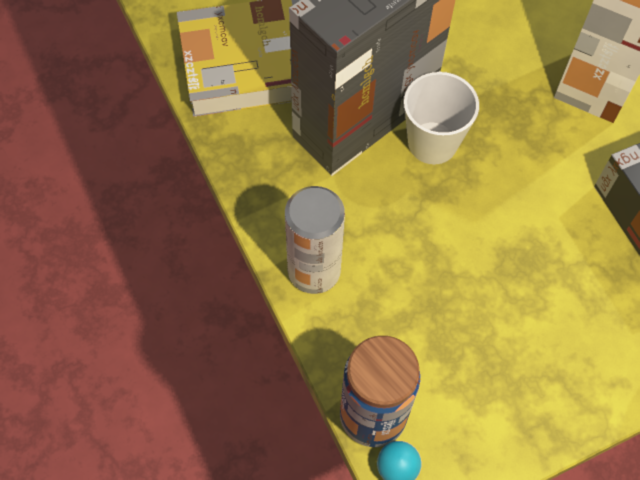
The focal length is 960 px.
Estimate the true distance between the ball near 399,461 and the book near 237,55.
Answer: 47.0 centimetres
Estimate the true distance between the box near 359,69 and the cup near 438,113.
Answer: 17.9 centimetres
Estimate the true distance between point 9,415 and point 327,347.
Answer: 91.5 centimetres
Estimate the true distance between point 626,85 and point 53,183.
Answer: 118.9 centimetres
Estimate the true distance between point 591,148 and point 333,460.
Answer: 79.8 centimetres
distance from camera to the box near 359,69?
Answer: 87.5 centimetres
Could you check which is nearer to the camera, the ball near 399,461 or the book near 237,55?
Answer: the ball
Need depth of the cup near 438,113 from the camera.
Answer: 102.8 centimetres
